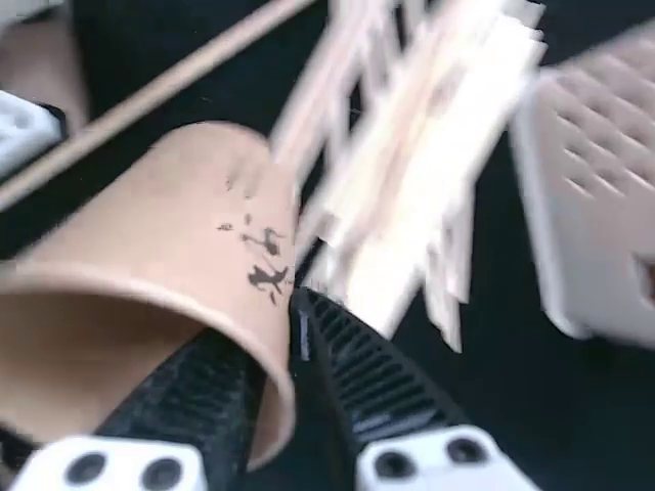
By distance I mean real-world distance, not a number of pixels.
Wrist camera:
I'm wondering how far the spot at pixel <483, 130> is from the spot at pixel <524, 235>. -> 60 millimetres.
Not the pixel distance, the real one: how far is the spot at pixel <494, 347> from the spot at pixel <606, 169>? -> 101 millimetres.
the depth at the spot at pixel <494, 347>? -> 241 millimetres.
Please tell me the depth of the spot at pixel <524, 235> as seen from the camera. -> 244 millimetres.
